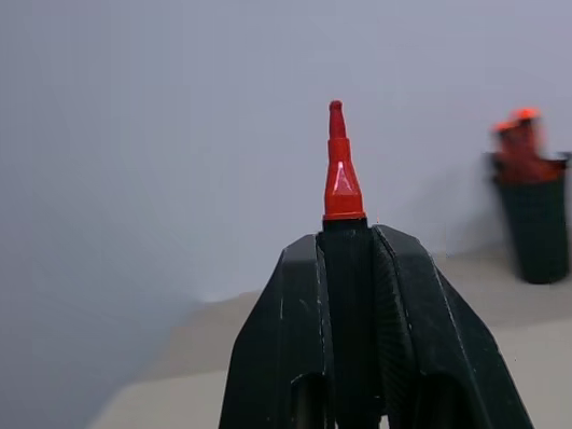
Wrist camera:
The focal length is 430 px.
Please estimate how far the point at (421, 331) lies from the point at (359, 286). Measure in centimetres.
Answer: 3 centimetres
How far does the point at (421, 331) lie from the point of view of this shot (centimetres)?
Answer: 6 centimetres
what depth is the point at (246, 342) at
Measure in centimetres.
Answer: 7 centimetres
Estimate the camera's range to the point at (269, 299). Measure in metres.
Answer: 0.07 metres
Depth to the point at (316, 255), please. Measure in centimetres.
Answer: 8 centimetres
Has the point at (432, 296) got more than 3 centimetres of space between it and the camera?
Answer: yes
